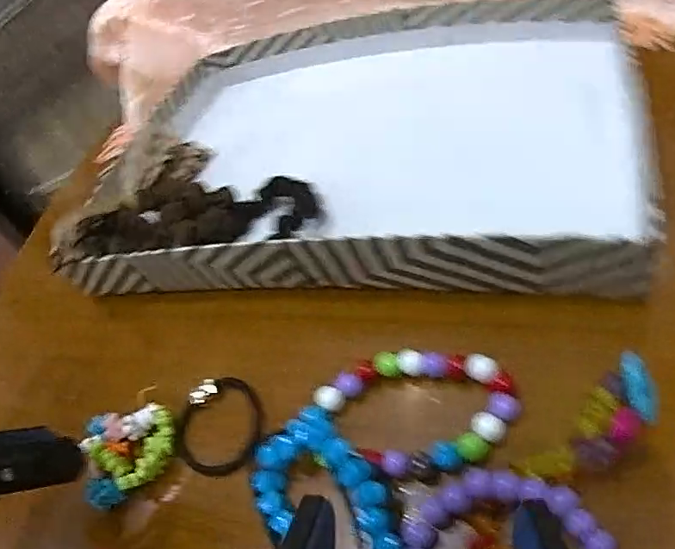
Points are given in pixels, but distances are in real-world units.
The spot at pixel [134, 192] lies at a distance from the spot at pixel [655, 220] of about 11.6 inches.
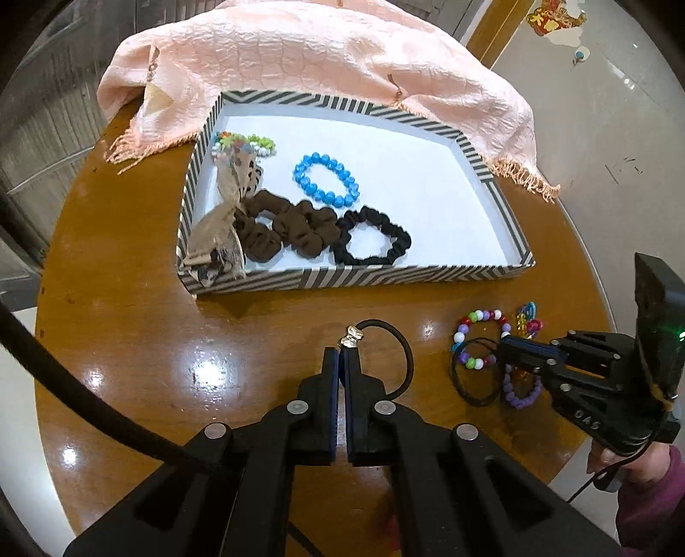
The spot at pixel [130, 305] lies at a distance from the spot at pixel [317, 429] of about 6.8 inches.
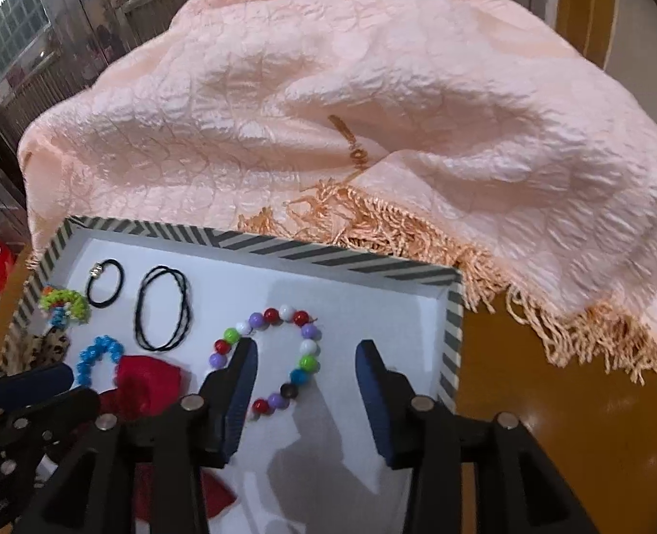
The spot at pixel [296, 521] lies at a distance from the spot at pixel [381, 310] of about 5.3 inches.
